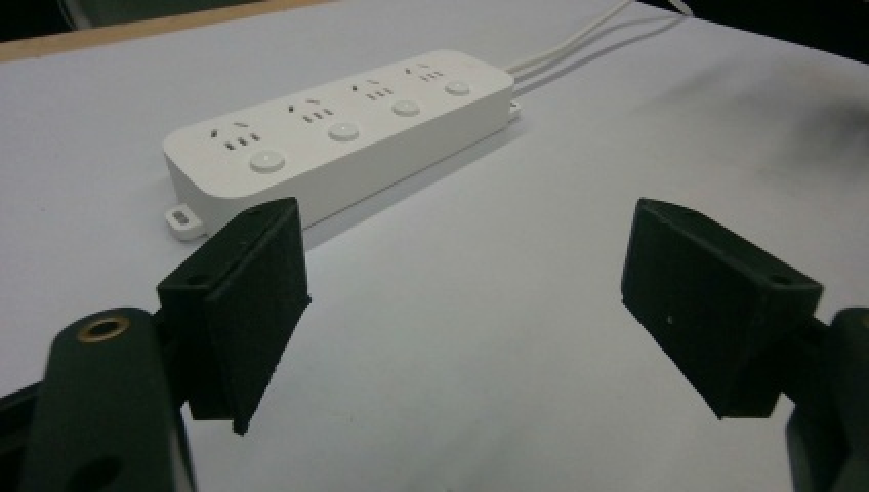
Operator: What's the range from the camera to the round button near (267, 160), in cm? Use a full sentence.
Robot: In this image, the depth of the round button near (267, 160) is roughly 19.8 centimetres.
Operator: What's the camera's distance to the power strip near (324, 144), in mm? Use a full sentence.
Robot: The power strip near (324, 144) appears at a camera distance of 214 millimetres.
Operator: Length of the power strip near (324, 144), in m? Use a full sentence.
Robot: Judging from the image, the power strip near (324, 144) is about 0.197 metres long.
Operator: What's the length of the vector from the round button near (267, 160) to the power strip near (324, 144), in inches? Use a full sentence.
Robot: Between the round button near (267, 160) and the power strip near (324, 144), the distance is 1.2 inches.
